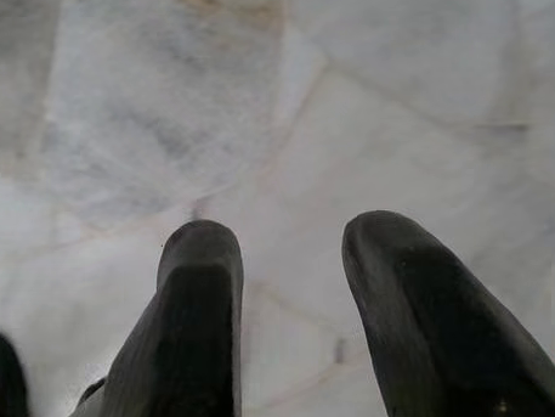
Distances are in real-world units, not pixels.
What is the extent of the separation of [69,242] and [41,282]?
0.066 metres

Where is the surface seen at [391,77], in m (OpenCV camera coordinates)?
(0.154, -0.177, 0.683)

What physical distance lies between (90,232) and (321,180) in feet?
1.046

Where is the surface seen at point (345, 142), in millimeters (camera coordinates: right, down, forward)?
(90, -87, 671)

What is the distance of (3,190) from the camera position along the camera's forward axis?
25.36 inches

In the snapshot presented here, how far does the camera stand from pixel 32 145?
65.1 cm

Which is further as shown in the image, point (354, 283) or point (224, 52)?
point (224, 52)

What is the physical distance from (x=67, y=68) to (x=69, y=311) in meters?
0.333

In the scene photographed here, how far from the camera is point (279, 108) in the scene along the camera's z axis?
2.201ft

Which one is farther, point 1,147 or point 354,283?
point 1,147

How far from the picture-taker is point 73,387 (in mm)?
629

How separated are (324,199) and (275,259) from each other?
0.104 m

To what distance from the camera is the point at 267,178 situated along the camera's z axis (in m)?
0.662

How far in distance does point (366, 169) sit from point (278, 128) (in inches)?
5.10

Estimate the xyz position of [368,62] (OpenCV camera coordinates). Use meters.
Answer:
(0.123, -0.197, 0.683)

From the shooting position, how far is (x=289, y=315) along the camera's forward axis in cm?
64.8

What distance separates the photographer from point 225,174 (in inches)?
25.98

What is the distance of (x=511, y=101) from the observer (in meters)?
0.719

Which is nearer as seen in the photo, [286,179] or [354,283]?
[354,283]

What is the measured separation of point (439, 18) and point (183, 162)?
40.6cm

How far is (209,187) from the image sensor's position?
2.156ft
